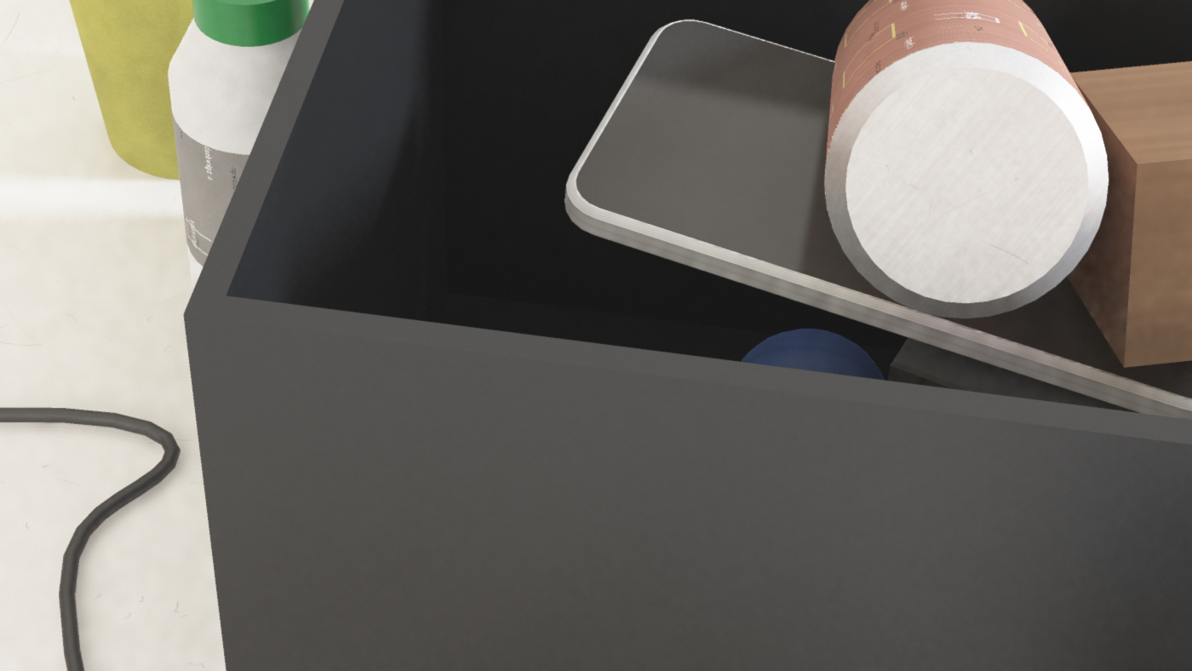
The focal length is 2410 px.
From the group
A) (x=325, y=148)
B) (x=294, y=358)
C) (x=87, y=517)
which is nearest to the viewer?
(x=294, y=358)

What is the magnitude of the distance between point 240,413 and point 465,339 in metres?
0.047

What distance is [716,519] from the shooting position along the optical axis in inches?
17.25

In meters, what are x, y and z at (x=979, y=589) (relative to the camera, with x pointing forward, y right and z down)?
(0.440, 0.070, 0.046)

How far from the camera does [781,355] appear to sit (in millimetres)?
603

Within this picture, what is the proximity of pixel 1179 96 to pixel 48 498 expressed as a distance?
305mm

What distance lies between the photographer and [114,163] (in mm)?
719

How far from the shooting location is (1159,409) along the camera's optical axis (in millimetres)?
502

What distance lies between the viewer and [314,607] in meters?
0.473

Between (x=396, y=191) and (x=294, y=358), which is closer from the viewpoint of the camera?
(x=294, y=358)

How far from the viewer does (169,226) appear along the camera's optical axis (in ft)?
2.293

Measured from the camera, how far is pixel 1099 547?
1.402 feet

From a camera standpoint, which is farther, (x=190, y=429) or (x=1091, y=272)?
(x=190, y=429)

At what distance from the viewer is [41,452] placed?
63.2 centimetres

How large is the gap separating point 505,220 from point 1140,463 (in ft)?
0.905

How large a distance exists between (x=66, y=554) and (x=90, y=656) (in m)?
0.031

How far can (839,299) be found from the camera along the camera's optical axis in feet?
1.689

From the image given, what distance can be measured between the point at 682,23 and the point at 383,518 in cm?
17.1

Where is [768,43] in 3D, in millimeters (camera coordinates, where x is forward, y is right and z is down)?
(568, 41, -69)

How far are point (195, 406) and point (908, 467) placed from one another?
0.129 metres

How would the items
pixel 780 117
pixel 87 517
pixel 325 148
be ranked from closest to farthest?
pixel 325 148 < pixel 780 117 < pixel 87 517

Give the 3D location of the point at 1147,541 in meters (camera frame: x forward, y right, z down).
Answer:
(0.425, 0.097, 0.036)
